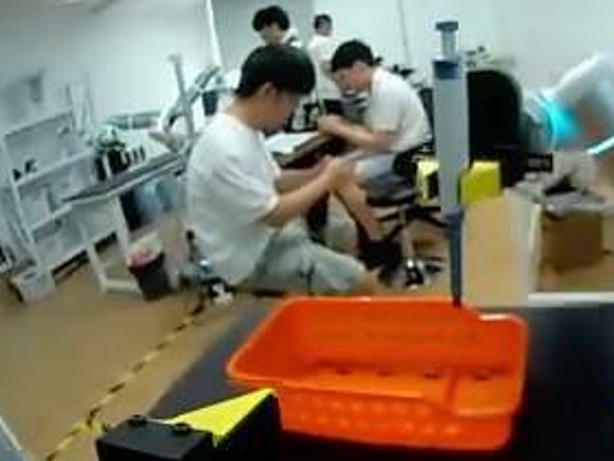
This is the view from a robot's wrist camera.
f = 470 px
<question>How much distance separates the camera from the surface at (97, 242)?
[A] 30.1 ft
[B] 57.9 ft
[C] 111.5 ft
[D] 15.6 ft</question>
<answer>D</answer>
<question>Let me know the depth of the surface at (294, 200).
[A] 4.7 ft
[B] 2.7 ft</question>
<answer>A</answer>
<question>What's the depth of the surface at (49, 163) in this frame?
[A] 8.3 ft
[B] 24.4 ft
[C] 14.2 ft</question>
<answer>C</answer>
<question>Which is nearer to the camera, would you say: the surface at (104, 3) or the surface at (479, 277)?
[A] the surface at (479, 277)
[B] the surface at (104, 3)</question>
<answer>A</answer>
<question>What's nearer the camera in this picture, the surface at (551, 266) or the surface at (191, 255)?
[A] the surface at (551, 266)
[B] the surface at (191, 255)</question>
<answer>A</answer>
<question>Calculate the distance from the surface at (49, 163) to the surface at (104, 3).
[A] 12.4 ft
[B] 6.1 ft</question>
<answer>B</answer>
